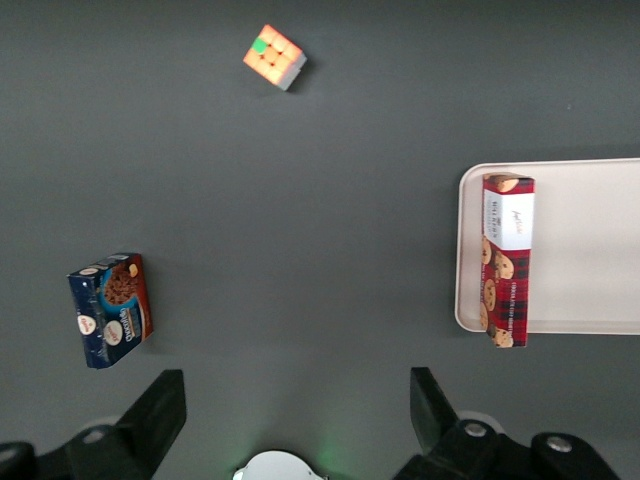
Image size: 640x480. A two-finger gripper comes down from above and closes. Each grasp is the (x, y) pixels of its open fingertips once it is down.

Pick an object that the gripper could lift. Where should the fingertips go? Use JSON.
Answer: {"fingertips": [[476, 263], [540, 255]]}

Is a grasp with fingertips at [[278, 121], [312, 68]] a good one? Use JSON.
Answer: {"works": false, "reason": "misses"}

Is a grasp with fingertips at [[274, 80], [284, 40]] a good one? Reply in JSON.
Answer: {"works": false, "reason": "too_narrow"}

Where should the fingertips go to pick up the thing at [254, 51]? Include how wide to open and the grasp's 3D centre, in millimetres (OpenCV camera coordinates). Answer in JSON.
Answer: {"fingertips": [[261, 87], [292, 30]], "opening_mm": 88, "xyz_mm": [-65, -264, 548]}

